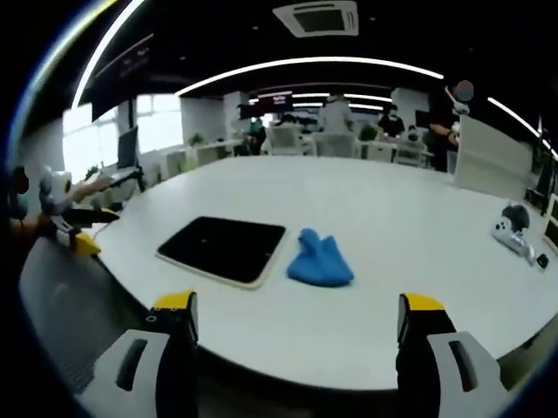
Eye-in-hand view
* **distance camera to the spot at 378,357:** 0.127 m
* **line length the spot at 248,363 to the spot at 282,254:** 0.181 m
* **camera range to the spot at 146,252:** 0.292 m
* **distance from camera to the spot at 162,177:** 4.163 m
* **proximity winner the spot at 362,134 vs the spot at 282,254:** the spot at 282,254
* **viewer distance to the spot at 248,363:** 0.134 m
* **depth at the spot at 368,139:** 2.954 m
